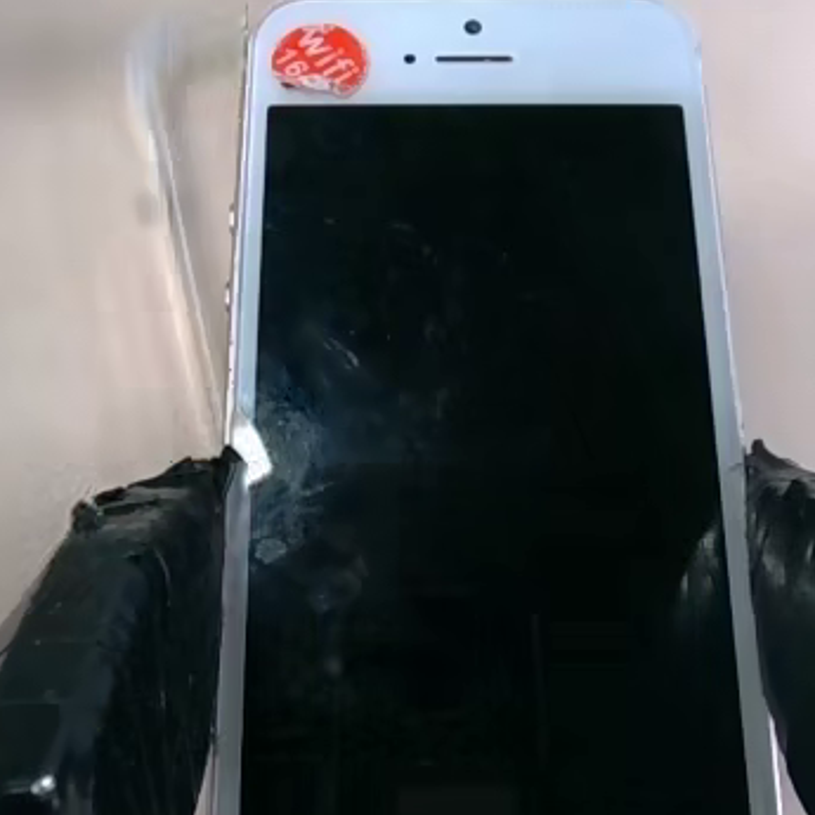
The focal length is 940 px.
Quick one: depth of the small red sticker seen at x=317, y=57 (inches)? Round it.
4 inches
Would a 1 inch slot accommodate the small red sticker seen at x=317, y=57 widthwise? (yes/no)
yes
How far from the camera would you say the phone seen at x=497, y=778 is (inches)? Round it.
4 inches
